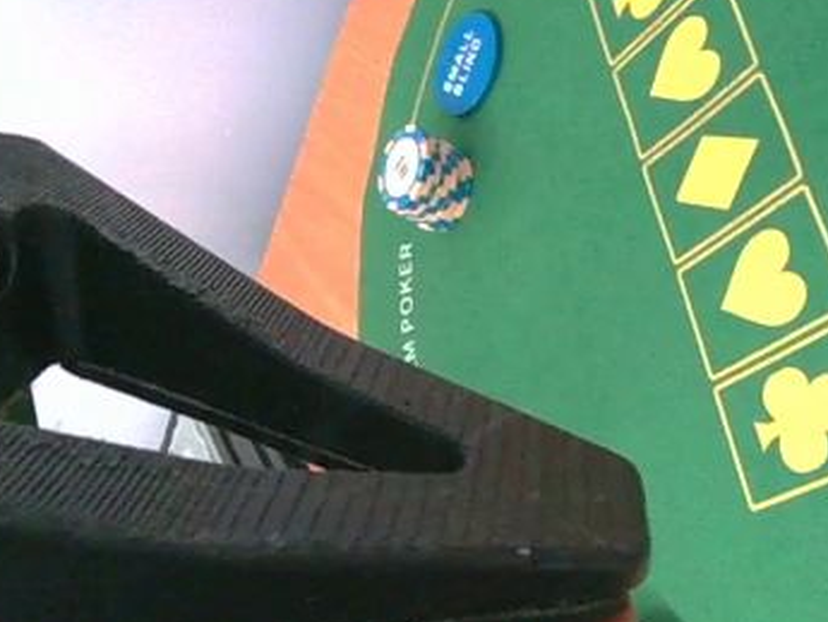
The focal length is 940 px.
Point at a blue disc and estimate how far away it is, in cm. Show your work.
Location: (474, 49)
Edges: (455, 116), (481, 11)
Apparent size = sqrt((481 - 455)**2 + (116 - 11)**2) = 108 px
Physical size ~ 4.9 cm
Depth = focal length * physical size / apparent size = 940 * 4.9 / 108 = 42.6 cm
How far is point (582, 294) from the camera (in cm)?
37.2
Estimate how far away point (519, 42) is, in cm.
41.9
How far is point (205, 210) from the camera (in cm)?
67.7
